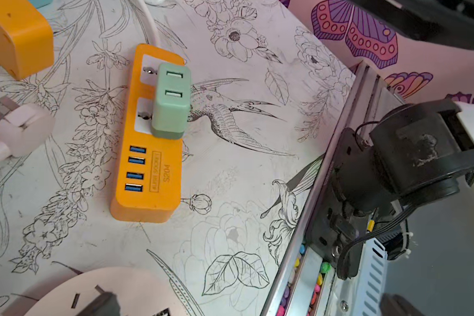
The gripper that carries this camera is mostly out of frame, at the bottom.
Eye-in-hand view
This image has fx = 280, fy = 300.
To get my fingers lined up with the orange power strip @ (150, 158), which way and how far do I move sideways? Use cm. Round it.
Left by 8 centimeters.
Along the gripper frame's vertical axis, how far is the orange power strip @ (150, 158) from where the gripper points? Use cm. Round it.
Down by 2 centimeters.
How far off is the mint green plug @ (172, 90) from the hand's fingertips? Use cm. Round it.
17 centimeters.
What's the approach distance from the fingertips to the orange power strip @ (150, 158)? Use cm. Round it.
14 centimeters.
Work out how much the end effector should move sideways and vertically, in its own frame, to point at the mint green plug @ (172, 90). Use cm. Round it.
Left by 6 centimeters; up by 3 centimeters.
